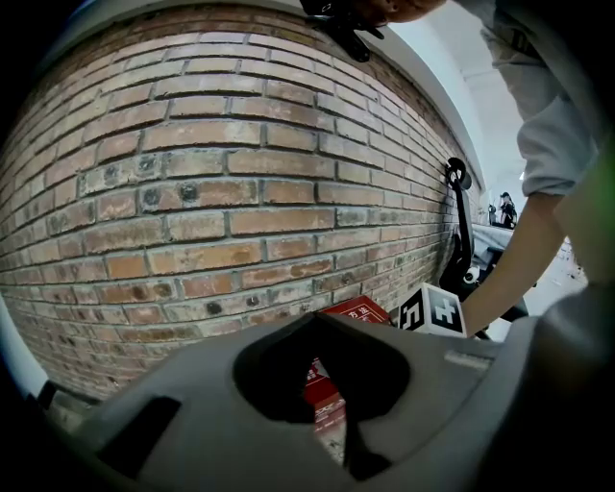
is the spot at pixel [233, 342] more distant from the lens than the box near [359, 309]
No.
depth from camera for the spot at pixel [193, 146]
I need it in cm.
19 cm.
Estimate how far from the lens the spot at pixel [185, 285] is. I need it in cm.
23 cm.
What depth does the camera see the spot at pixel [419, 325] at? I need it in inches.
5 in.
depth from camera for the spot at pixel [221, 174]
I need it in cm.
23 cm.
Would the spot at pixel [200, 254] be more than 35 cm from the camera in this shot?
No.
